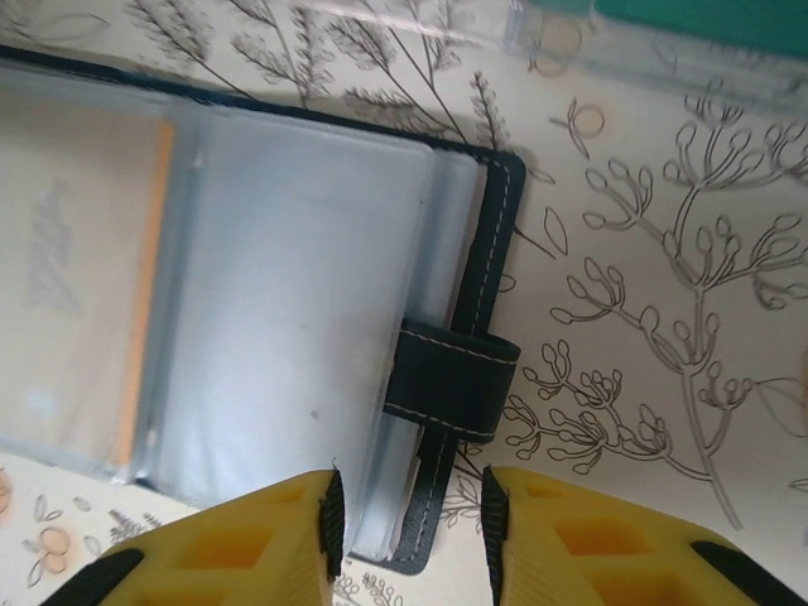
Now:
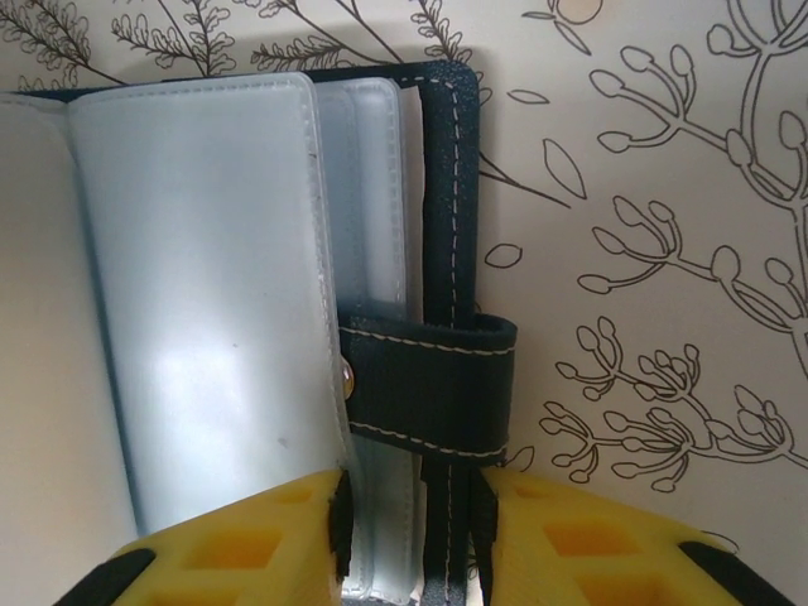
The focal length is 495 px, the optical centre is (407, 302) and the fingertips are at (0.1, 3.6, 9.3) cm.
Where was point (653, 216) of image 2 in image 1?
[609, 277]
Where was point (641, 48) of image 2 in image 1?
[622, 163]
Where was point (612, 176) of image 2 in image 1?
[588, 243]
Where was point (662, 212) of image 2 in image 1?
[615, 275]
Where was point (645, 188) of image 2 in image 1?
[607, 257]
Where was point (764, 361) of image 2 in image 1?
[662, 390]
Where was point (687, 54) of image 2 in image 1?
[650, 175]
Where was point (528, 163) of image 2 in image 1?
[532, 222]
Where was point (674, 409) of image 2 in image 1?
[598, 414]
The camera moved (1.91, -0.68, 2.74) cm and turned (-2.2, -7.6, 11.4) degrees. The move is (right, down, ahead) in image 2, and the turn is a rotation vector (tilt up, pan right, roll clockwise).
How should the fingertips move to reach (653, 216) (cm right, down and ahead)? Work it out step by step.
In image 1: (609, 277)
Lens distortion: small
With the camera's turn undone = (609, 277) rotated by (2.2, 7.6, -11.4) degrees = (679, 207)
Shift in x = 679 - 653 = 26 px
Pixels from centre = 679 - 407 = 272 px
Depth = (focal length · move right - pixels from centre · move ahead) / shift = (495 · 1.91 - 272 · 2.74) / 26 = (945.45 - 745.28) / 26 = 200.17 / 26 = 7.7 cm
Right of the camera = (x - centre x) · depth / focal length = (653 - 407) · 7.7 / 495 = 3.8 cm
Down from the camera = (y - centre y) · depth / focal length = (216 - 302) · 7.7 / 495 = -1.3 cm
Offset = (right, down, depth) - fingertips = (3.8, -1.3, 7.7) - (0.1, 3.6, 9.3) = (3.7, -4.9, -1.6) cm
Between the fingers? no
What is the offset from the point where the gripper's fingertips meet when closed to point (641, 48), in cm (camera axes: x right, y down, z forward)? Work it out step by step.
In image 1: (622, 163)
Lens distortion: small
With the camera's turn undone = (622, 163) rotated by (2.2, 7.6, -11.4) degrees = (671, 82)
Shift in y = 82 - 48 = 34 px
Pixels from centre = 82 - 302 = -220 px
Depth = (focal length · move down - pixels from centre · move ahead) / shift = (495 · (-0.68) - (-220) · 2.74) / 34 = (-336.6 - (-602.8)) / 34 = 266.2 / 34 = 7.8 cm
Right of the camera = (x - centre x) · depth / focal length = (641 - 407) · 7.8 / 495 = 3.7 cm
Down from the camera = (y - centre y) · depth / focal length = (48 - 302) · 7.8 / 495 = -4.0 cm
Offset = (right, down, depth) - fingertips = (3.7, -4.0, 7.8) - (0.1, 3.6, 9.3) = (3.6, -7.6, -1.5) cm
Between the fingers? no
